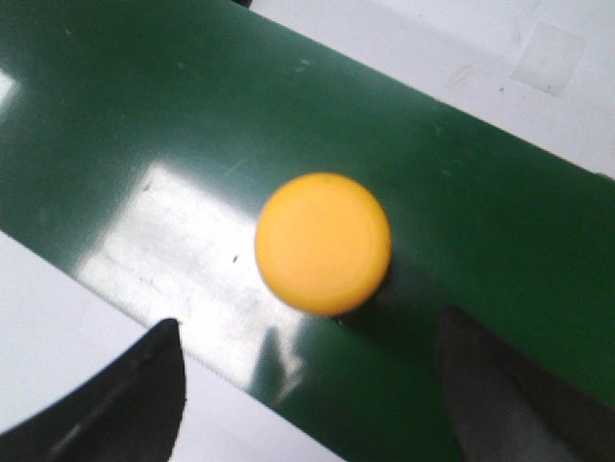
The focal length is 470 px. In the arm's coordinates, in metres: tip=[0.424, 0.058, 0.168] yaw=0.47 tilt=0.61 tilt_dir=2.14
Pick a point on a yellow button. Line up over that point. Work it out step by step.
Yellow button: pixel (323, 231)
Going straight down, the gripper lands at: (330, 345)
Gap right in the picture ≈ 0.003 m
Gap up in the picture ≈ 0.030 m
Picture right, in the arm's axes = (cos(yaw), sin(yaw)) = (cos(0.47), sin(0.47)) = (0.892, 0.453)
Picture up, in the arm's axes = (-sin(yaw), cos(yaw)) = (-0.453, 0.892)
Move = gap right × picture right + gap up × picture up = 0.003 × (0.892, 0.453) + 0.030 × (-0.453, 0.892) = (-0.011, 0.028) m
New position = tip + move = (0.424, 0.058) + (-0.011, 0.028) = (0.413, 0.086) m
Length of the move = √((-0.011)² + 0.028²) = 0.030 m
Lined up before moving (within 0.02 m)? 0.030 ≥ 0.02, so no
